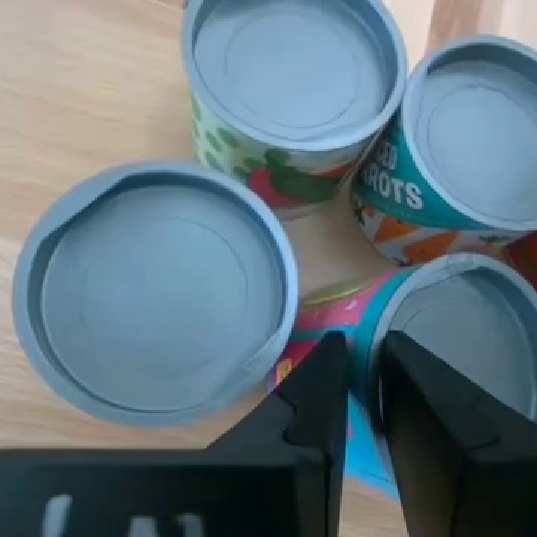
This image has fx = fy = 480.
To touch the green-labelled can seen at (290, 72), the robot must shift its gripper 2 centimetres to the left, 6 centimetres up and 5 centimetres forward.
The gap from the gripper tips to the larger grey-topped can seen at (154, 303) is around 5 centimetres.
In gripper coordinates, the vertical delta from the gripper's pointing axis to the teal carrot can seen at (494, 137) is 4 centimetres up.
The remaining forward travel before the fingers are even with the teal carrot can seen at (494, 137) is 6 centimetres.
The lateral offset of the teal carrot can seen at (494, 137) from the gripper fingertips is 4 centimetres to the right.
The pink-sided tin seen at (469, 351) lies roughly 3 centimetres from the fingertips.
